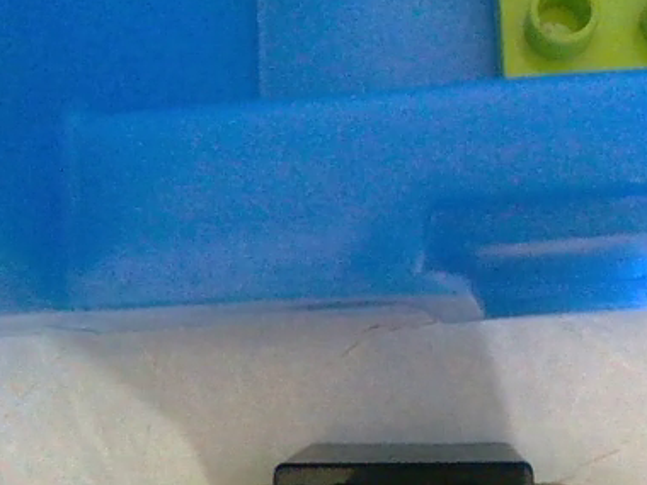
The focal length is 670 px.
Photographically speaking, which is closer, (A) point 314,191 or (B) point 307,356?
(A) point 314,191

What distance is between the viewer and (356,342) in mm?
101

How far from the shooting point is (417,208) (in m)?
0.048

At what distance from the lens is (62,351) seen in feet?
0.360

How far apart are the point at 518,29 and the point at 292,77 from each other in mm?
35

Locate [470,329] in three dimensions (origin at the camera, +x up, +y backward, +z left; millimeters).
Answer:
(-13, -98, -22)

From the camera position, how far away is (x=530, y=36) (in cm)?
9.0

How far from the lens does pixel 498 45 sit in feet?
0.323

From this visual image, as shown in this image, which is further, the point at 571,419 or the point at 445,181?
the point at 571,419

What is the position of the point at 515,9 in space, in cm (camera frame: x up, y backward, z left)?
(3.2, -9.2, -2.7)

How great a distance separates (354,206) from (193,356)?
0.213ft

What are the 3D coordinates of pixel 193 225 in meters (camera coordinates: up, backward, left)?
(0.001, -0.048, 0.009)

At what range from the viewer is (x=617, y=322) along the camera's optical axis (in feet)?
0.311

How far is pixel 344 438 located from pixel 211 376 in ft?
0.074

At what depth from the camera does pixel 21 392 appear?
11.0 centimetres

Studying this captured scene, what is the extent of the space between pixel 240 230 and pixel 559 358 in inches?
2.56

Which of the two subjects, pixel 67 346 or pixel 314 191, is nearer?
pixel 314 191

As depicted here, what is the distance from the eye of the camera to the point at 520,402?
3.76 inches

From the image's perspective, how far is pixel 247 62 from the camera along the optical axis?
0.102 metres
